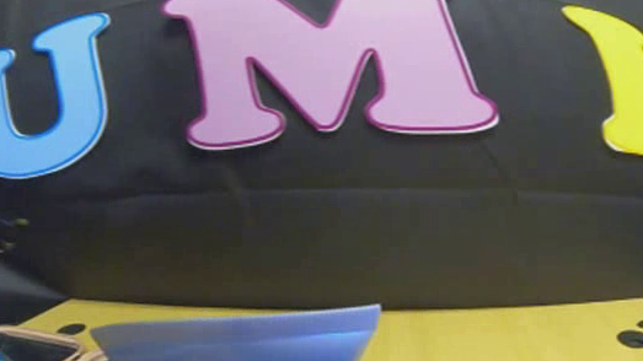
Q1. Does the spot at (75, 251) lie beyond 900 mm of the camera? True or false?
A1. False

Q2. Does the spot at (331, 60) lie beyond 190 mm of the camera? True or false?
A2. True

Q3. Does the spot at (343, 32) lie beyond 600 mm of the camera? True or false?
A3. False

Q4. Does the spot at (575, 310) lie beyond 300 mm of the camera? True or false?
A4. True

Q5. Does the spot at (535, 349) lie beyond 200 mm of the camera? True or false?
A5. True

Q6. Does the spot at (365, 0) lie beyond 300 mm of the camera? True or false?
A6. True

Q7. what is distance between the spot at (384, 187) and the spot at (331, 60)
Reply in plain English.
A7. The 3D distance between the spot at (384, 187) and the spot at (331, 60) comes to 185 mm.

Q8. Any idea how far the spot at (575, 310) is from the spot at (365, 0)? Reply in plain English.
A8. Measured in 3D, the distance from the spot at (575, 310) to the spot at (365, 0) is 564 mm.

